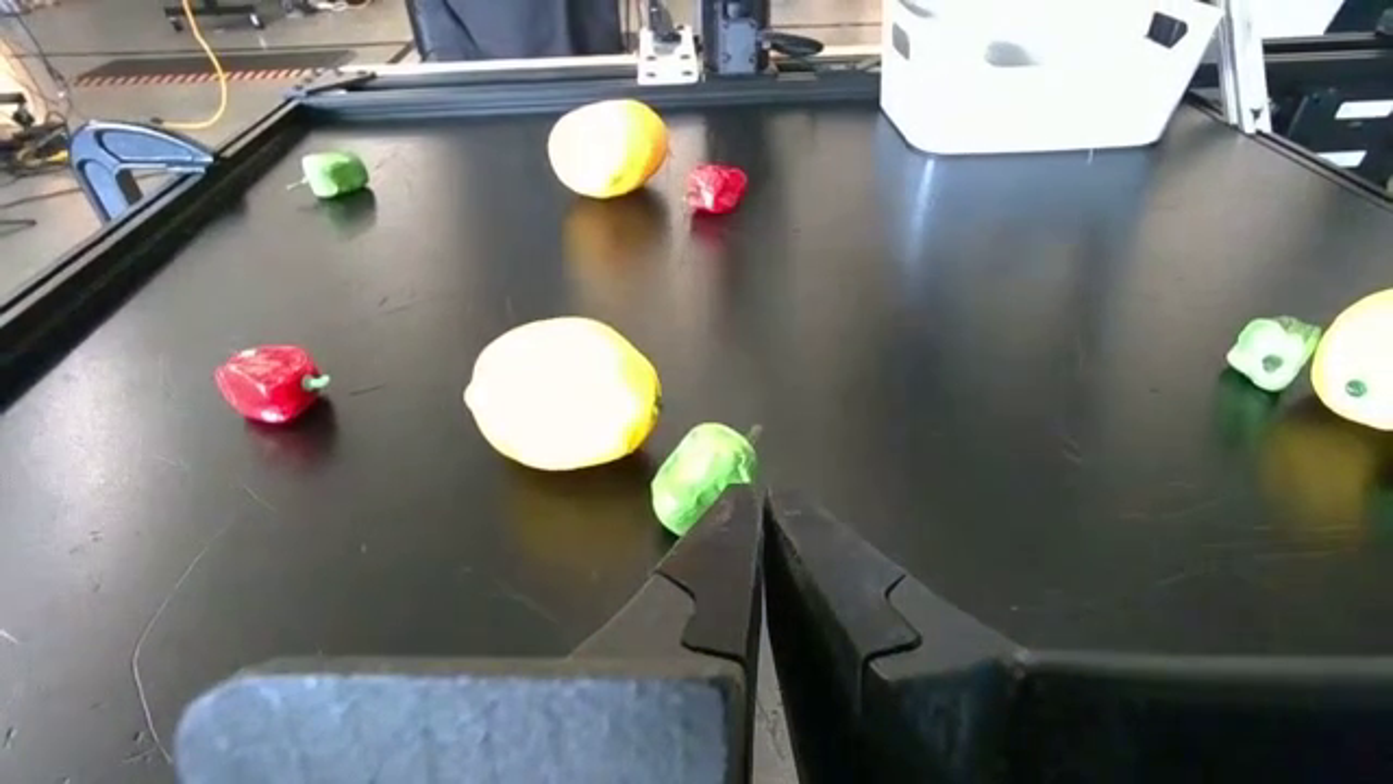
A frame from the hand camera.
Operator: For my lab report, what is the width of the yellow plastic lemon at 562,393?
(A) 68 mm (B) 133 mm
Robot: A
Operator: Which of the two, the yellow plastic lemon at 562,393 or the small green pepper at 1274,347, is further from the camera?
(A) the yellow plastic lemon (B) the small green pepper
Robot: B
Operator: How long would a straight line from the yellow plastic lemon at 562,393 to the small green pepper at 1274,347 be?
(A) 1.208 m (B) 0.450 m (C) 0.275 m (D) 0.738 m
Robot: C
